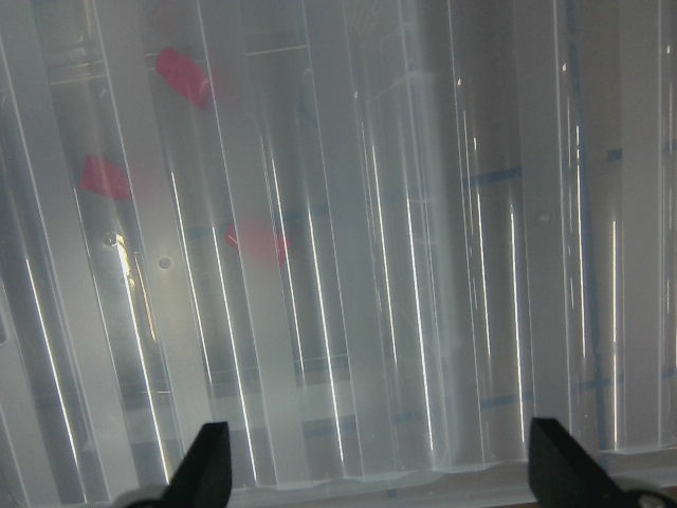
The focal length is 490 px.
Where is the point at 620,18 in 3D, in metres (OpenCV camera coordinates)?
(0.259, -0.219, 0.457)

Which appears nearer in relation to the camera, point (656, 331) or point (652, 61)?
point (652, 61)

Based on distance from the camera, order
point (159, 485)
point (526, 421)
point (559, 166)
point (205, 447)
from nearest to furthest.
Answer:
point (205, 447) → point (159, 485) → point (559, 166) → point (526, 421)

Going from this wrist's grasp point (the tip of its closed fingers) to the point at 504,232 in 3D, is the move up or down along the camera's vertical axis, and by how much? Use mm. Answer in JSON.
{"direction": "up", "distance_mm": 79}

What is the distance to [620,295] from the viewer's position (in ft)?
1.672

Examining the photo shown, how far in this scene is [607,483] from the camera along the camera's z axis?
0.366 feet

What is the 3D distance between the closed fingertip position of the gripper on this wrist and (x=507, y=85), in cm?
40.5

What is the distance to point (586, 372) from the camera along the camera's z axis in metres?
0.525

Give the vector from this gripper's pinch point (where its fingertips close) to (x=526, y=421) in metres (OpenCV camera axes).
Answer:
(0.188, 0.127, 0.375)

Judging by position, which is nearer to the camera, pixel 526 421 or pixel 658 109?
pixel 658 109

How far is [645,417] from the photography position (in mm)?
537

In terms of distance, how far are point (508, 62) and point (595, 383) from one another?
1.142 ft

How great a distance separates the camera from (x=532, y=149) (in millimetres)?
480

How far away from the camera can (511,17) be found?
1.494ft

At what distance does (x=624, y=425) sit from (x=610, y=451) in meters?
0.033

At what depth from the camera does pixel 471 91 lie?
469 millimetres

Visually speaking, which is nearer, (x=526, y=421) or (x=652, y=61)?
(x=652, y=61)

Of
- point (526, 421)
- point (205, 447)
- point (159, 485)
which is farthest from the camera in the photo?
point (526, 421)

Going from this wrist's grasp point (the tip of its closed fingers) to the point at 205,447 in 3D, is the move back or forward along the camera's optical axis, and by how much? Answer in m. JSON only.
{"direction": "back", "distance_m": 0.032}

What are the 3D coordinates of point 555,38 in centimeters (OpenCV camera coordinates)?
(19.9, -20.0, 46.0)

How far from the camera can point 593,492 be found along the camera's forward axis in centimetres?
11.0

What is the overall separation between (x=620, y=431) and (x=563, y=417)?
0.068 metres

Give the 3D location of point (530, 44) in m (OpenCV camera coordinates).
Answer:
(0.175, -0.194, 0.461)

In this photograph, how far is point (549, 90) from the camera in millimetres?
470

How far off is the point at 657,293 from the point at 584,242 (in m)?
0.099

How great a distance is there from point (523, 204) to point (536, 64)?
134 millimetres

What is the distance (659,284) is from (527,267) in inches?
5.59
